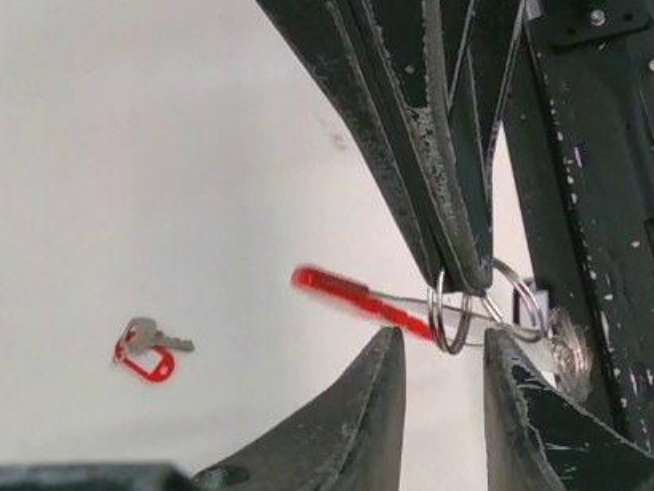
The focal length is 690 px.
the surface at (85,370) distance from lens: 510 millimeters
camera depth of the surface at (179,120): 561 millimeters
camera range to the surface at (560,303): 419 millimeters
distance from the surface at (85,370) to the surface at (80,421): 35 millimeters
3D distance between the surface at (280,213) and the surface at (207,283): 71 millimeters
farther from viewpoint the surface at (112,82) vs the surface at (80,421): the surface at (112,82)
